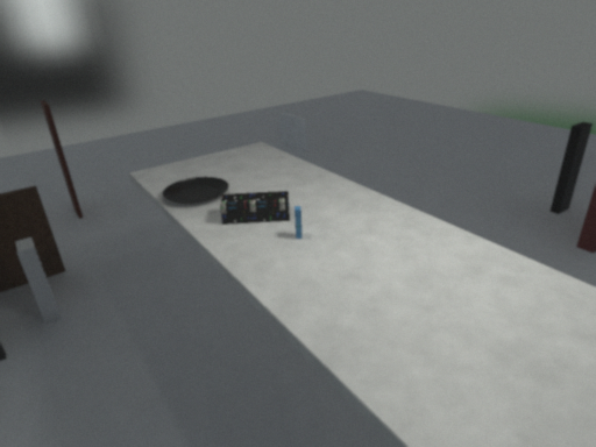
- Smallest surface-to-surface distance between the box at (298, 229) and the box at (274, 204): 0.081 m
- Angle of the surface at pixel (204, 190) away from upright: 89 degrees
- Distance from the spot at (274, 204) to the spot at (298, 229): 0.122 m
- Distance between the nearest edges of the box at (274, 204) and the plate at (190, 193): 0.074 m
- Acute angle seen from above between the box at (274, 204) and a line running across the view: 2 degrees
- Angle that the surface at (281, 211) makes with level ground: 90 degrees
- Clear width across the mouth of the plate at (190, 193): 0.197 m
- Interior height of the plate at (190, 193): 0.017 m
